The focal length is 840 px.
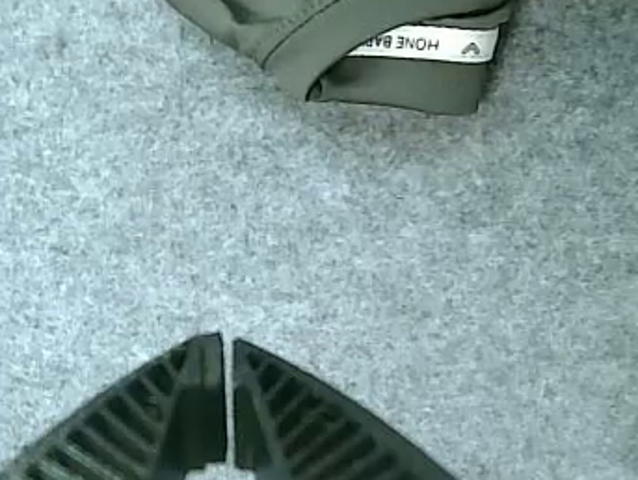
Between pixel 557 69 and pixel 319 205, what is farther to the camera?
pixel 319 205

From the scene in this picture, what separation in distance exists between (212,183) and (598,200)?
13.1 cm

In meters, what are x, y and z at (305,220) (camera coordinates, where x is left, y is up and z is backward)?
(0.005, 0.007, -0.294)

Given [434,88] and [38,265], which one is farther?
[38,265]

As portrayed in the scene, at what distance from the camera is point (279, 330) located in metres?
0.300

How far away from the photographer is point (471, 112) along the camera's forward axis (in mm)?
263

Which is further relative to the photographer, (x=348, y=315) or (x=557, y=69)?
(x=348, y=315)

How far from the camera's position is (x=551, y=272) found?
0.272 metres

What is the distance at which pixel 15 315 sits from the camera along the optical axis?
33.3cm

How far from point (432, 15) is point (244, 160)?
88 millimetres

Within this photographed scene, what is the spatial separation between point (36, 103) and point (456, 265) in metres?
0.173

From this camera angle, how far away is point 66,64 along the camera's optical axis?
318 mm

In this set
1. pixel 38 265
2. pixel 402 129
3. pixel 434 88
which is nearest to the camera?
pixel 434 88

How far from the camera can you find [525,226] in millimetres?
274

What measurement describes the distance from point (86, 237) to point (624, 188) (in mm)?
193

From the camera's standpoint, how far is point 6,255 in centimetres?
33.2

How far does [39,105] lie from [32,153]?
19mm

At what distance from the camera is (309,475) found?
4.00 inches

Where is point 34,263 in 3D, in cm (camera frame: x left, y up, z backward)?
(11.3, -0.9, -32.8)

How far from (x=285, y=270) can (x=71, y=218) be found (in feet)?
0.295

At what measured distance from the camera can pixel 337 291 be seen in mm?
293

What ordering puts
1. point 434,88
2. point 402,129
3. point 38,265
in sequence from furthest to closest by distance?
point 38,265
point 402,129
point 434,88

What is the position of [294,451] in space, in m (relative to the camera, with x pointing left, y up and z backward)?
(0.003, -0.027, -0.108)
